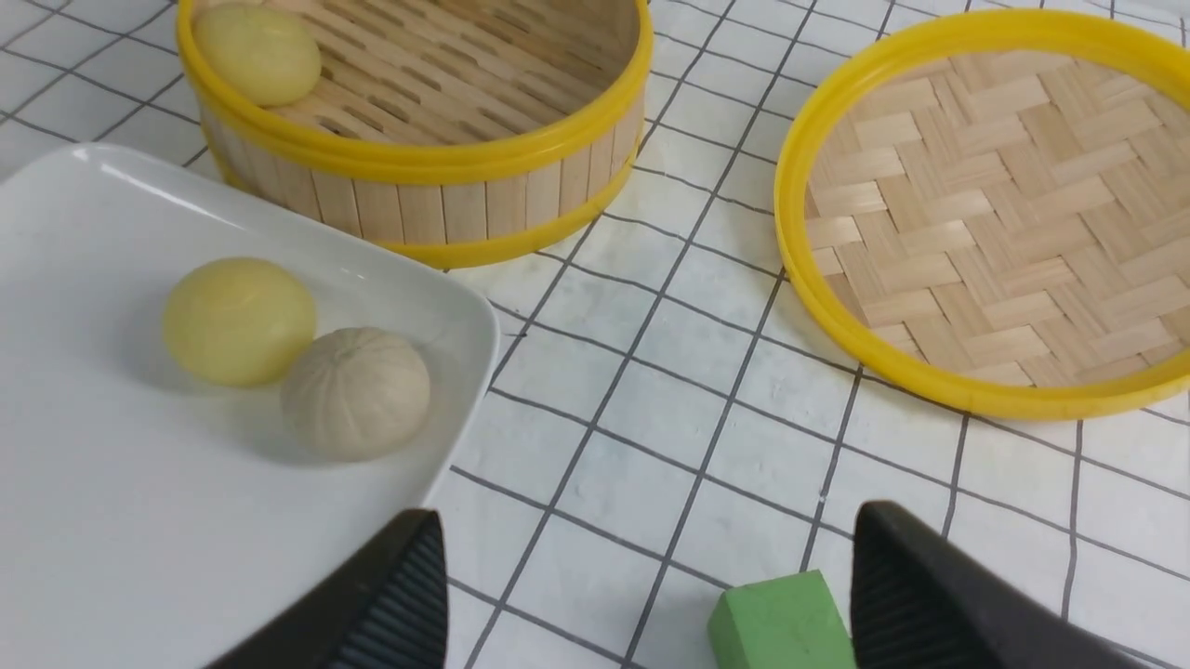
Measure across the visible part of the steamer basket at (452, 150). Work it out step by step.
Actual size ≈ 20.2 cm
Opposite edges: (205, 134), (640, 134)
Apparent size = 640 - 205 = 435 px
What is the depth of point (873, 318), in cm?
38.7
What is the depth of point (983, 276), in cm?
39.8
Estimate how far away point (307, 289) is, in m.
0.35
